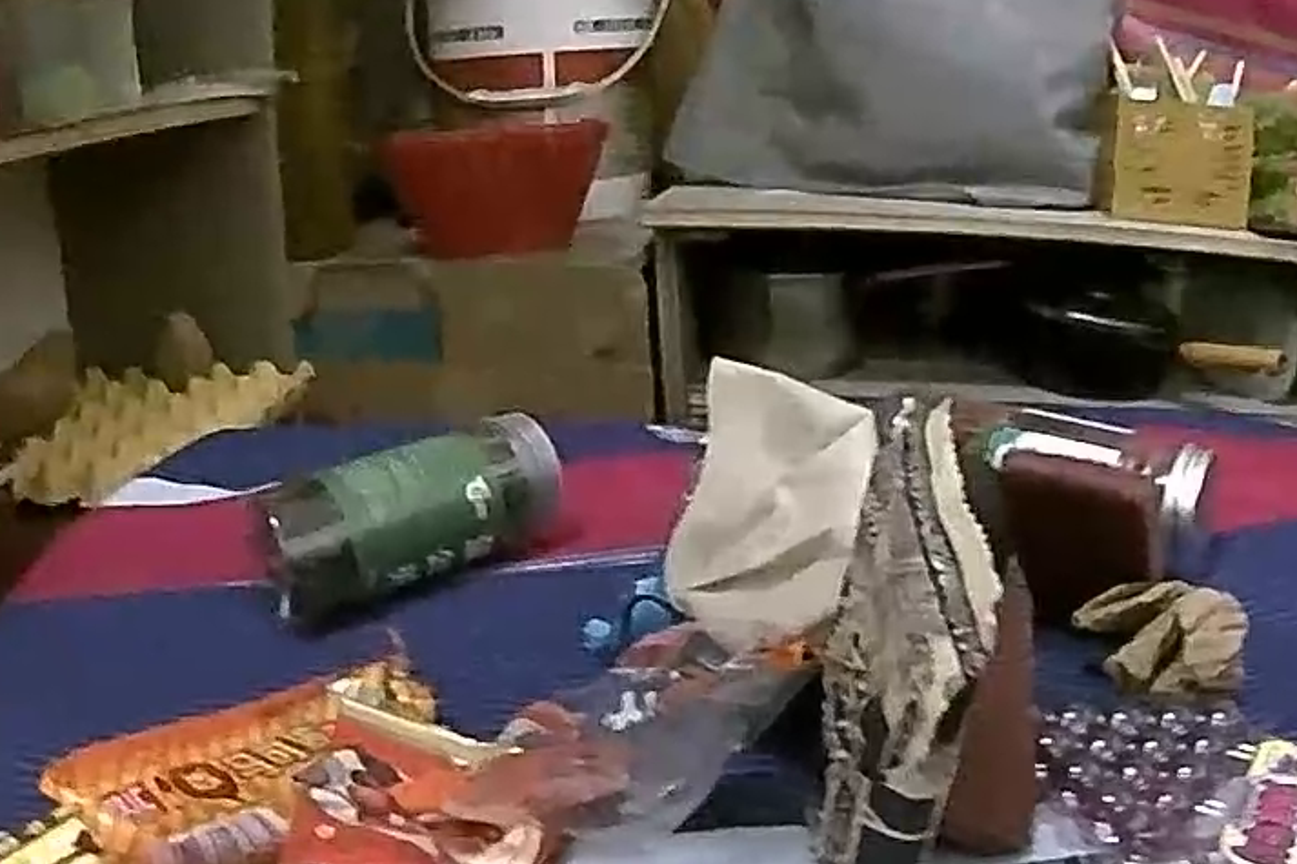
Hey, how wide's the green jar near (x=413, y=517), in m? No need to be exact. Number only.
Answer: 0.06
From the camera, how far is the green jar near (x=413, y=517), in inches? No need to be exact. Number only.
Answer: 17
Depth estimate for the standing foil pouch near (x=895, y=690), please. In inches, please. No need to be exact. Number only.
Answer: 9
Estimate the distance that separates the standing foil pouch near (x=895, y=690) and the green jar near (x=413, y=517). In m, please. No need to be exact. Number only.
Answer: 0.28
